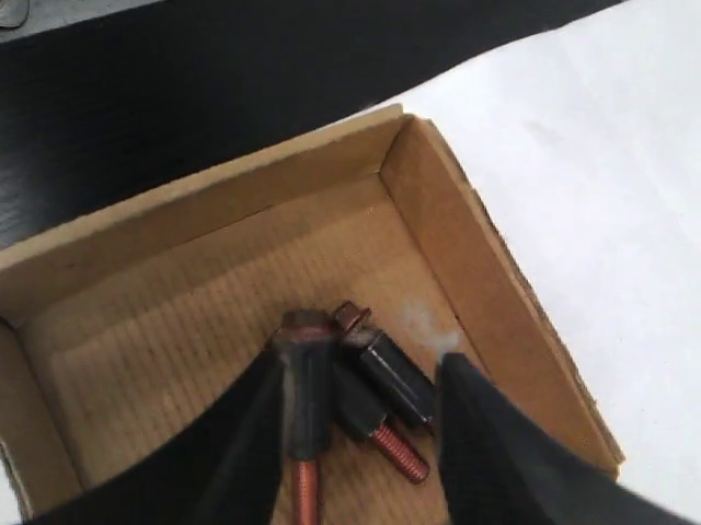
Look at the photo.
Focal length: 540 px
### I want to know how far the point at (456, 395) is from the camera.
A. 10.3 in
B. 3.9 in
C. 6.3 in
B. 3.9 in

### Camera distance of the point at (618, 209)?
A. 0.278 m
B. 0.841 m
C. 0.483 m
A. 0.278 m

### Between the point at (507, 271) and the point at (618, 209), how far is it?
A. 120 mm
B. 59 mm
A. 120 mm

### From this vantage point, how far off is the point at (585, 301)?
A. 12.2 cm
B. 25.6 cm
B. 25.6 cm

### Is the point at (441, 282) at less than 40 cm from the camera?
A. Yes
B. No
A. Yes

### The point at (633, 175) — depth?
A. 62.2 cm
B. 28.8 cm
B. 28.8 cm

